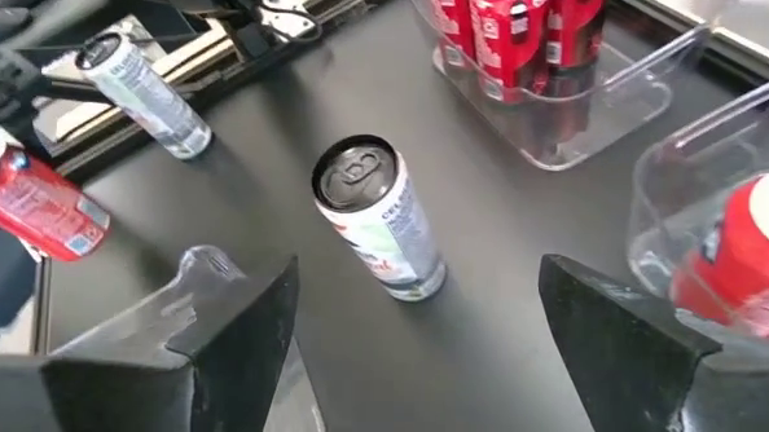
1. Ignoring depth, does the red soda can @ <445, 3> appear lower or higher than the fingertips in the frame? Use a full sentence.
In the frame, the red soda can @ <445, 3> appears higher than the fingertips.
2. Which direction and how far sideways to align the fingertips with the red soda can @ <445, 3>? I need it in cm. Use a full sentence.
Lining my fingers up with the red soda can @ <445, 3> takes a sideways move of 5.3 centimetres to the right.
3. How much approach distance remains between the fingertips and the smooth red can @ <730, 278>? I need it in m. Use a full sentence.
Depth-wise, along the approach, the smooth red can @ <730, 278> lies in front of the fingers by 0.095 metres.
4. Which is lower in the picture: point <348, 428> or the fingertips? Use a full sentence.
In the picture, point <348, 428> appears lower than the fingertips.
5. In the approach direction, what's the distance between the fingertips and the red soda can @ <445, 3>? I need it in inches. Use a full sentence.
The axial distance from the jaws to the red soda can @ <445, 3> is 13.8 inches.
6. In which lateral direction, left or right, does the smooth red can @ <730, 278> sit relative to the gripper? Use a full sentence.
Relative to the end effector, the smooth red can @ <730, 278> falls on the right.
